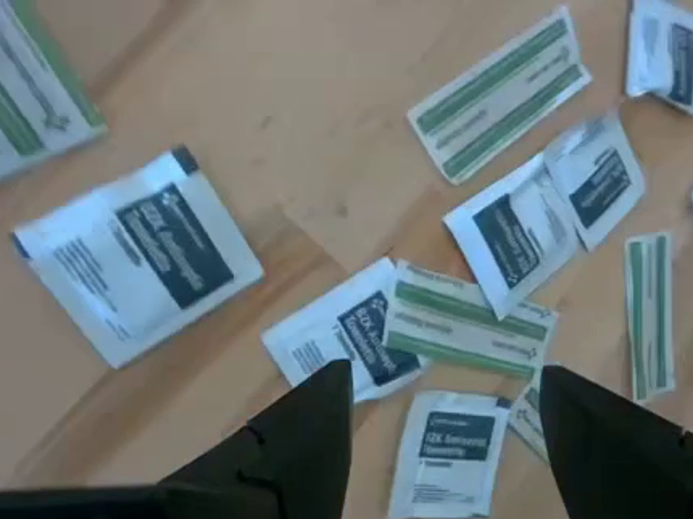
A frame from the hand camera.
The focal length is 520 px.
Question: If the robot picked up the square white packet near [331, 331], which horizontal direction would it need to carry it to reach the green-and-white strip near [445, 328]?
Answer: right

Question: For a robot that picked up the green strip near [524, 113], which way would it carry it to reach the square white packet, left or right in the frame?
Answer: left

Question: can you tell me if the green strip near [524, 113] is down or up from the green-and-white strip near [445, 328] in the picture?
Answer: up

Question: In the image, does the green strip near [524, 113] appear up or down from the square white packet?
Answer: up

